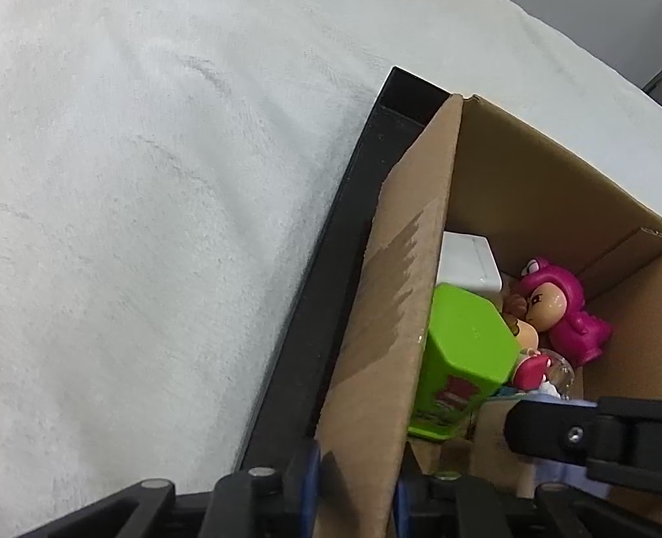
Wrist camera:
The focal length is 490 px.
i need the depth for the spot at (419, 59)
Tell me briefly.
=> 394 mm or so.
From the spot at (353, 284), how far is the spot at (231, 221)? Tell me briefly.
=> 70 mm
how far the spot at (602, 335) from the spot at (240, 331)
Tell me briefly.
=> Around 194 mm.
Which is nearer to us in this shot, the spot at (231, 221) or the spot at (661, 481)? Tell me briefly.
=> The nearer one is the spot at (661, 481).
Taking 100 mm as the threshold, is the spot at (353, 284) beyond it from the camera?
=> yep
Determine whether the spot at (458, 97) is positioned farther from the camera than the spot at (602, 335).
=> nope
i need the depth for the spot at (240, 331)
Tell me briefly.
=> Estimated at 220 mm.
